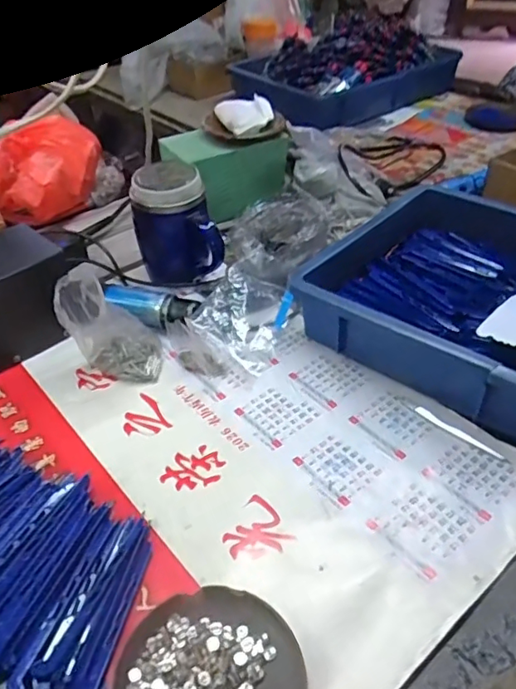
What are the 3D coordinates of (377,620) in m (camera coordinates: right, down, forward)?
(0.081, 0.187, 0.367)

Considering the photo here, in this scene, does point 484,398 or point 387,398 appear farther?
point 387,398

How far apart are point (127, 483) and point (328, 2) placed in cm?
139.1

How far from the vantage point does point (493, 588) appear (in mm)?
379

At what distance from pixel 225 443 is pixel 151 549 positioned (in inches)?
4.47

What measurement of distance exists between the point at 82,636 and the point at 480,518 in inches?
11.88

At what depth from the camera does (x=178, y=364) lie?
22.63 inches

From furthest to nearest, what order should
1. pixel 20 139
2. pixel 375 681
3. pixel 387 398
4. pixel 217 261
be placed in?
pixel 20 139 > pixel 217 261 > pixel 387 398 > pixel 375 681

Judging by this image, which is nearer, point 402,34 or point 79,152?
point 79,152

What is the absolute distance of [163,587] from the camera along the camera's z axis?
1.282ft

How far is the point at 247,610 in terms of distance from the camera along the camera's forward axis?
0.364m

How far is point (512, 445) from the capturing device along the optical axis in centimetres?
47.0

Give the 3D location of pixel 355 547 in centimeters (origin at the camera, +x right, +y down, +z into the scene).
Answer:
(7.3, 15.2, 40.8)

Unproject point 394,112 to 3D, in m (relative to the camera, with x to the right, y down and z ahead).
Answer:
(0.276, -0.468, 1.119)

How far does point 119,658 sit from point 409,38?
1170 mm

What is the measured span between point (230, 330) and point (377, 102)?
68.7 cm

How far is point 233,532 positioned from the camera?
0.421 metres

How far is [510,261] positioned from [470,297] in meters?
0.106

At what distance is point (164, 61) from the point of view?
1.211 m

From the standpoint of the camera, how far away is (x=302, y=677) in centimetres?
33.2

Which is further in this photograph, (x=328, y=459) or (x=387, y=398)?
(x=387, y=398)

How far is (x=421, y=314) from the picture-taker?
574mm

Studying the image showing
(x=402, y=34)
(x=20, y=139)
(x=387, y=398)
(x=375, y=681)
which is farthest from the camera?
(x=402, y=34)
